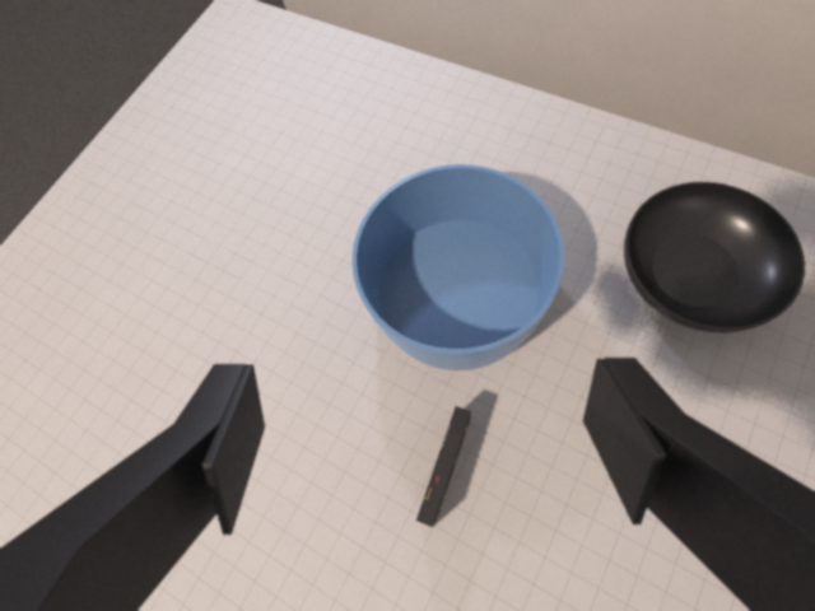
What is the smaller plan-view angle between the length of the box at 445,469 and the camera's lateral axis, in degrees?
69 degrees
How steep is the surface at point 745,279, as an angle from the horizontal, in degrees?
25 degrees
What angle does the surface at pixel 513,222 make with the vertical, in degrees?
6 degrees
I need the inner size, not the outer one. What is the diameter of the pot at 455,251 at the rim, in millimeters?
161 millimeters
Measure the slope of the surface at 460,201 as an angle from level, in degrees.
84 degrees
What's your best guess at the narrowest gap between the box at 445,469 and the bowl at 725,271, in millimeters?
176 millimeters
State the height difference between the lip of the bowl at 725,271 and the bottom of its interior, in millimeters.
36 millimeters
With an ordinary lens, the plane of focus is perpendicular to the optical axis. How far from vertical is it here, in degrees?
68 degrees
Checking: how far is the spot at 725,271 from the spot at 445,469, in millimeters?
310 millimeters
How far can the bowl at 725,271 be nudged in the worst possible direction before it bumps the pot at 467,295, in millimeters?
64 millimeters
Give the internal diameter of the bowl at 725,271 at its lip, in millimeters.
136 millimeters
